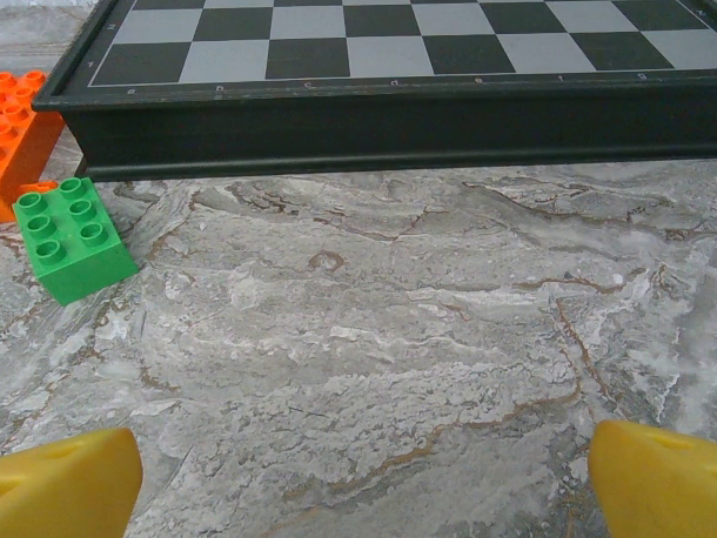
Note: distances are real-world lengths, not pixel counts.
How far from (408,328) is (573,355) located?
0.062m

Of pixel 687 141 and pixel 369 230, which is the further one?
pixel 687 141

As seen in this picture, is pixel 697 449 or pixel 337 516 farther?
pixel 337 516

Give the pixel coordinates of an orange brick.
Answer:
(12, 133)

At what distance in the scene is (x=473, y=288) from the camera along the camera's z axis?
0.621ft

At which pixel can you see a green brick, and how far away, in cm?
(71, 237), 18.0 cm

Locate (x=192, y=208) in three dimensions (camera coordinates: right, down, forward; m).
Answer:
(-0.079, -0.029, 0.217)

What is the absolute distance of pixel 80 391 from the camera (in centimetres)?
16.0

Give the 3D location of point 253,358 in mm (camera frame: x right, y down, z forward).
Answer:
(-39, 33, 169)

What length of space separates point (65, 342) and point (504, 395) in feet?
0.537

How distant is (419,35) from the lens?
0.242 m

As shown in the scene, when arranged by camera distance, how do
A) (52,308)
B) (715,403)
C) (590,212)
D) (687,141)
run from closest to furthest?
(715,403)
(52,308)
(590,212)
(687,141)

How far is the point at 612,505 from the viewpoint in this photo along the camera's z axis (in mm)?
87

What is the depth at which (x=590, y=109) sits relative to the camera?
0.223 meters

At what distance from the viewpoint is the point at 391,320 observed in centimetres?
18.0

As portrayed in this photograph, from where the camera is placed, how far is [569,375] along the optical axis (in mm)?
165

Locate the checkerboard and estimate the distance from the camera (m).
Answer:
(394,62), 0.224 m

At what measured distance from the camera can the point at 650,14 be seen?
26.1 cm

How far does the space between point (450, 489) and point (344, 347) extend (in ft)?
0.198

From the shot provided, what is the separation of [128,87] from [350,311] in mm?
144
